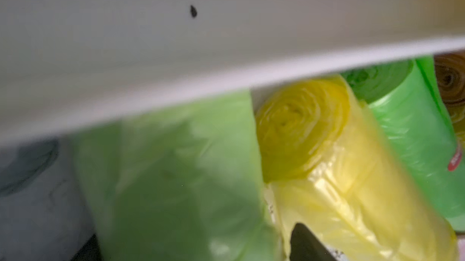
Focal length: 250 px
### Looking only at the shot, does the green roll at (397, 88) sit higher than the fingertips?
Yes.

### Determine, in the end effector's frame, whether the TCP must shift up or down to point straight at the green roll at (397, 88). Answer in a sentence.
For pointing at the green roll at (397, 88), the required vertical shift in gripper coordinates is up.

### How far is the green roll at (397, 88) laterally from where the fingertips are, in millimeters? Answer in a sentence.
With respect to the gripper tips, the lateral displacement of the green roll at (397, 88) is 86 millimeters right.

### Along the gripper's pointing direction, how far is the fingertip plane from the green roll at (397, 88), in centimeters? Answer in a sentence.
Measured along the approach axis, the fingertips are short of the green roll at (397, 88) by 3.6 centimeters.

